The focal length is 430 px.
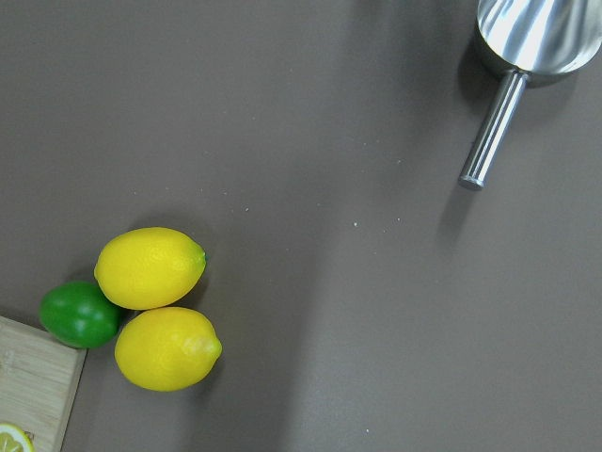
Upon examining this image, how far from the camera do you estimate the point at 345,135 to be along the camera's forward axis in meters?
0.380

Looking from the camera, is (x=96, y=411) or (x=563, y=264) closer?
(x=563, y=264)

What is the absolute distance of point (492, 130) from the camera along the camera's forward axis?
1.046ft

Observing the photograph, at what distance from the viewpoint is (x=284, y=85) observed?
388mm

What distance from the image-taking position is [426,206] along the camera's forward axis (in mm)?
370

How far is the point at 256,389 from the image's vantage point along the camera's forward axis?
0.380m

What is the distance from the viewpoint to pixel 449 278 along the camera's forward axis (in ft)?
1.198

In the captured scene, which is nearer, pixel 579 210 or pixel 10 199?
pixel 579 210

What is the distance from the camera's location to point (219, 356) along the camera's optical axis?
1.262 ft

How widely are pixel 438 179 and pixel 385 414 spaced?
204 millimetres

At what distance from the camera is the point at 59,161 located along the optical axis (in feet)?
1.347

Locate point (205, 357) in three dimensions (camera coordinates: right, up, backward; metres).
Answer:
(-0.075, -0.103, -0.339)

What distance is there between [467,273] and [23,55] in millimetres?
461

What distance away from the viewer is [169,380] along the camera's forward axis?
0.332 metres

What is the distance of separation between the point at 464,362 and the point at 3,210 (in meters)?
0.443

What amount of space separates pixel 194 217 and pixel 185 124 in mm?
86

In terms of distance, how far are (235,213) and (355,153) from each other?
0.386 ft

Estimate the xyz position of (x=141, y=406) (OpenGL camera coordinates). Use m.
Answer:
(-0.144, -0.163, -0.391)

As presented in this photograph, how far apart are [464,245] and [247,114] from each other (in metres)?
0.220

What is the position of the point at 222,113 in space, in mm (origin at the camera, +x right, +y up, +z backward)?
(-72, 101, -394)
